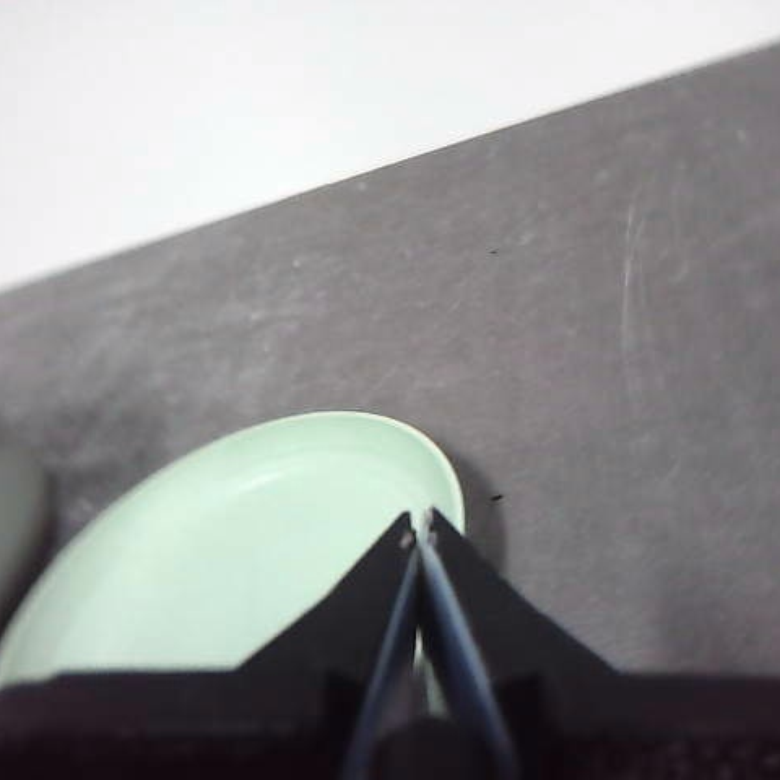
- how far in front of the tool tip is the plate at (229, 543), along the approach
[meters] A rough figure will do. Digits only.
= 0.18
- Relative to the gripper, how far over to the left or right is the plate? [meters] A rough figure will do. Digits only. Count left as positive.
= 0.09
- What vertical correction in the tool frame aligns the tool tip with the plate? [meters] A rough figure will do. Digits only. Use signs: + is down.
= 0.12
